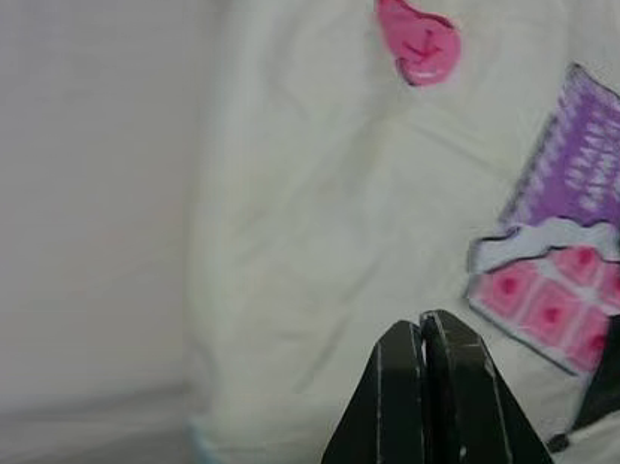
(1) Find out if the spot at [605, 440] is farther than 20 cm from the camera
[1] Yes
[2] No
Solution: 1
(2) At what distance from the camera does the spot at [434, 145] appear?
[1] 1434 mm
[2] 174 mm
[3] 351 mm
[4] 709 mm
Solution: 3
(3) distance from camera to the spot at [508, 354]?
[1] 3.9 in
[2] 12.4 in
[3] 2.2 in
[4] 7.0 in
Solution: 2
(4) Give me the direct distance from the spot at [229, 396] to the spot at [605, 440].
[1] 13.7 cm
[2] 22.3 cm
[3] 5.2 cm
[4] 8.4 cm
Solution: 2
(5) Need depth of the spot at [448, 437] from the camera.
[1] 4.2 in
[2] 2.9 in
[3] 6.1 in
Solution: 2
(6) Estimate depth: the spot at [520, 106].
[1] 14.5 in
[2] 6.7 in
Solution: 1
